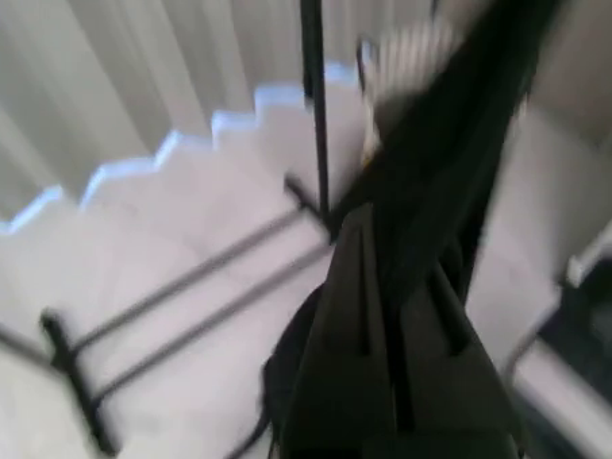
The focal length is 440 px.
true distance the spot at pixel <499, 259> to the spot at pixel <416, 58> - 57cm
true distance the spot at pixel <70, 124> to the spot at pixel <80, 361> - 62cm
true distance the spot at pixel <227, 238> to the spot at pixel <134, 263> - 25cm
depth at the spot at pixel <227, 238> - 124cm
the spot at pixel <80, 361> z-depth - 105cm
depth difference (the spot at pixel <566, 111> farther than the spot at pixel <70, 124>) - 20cm
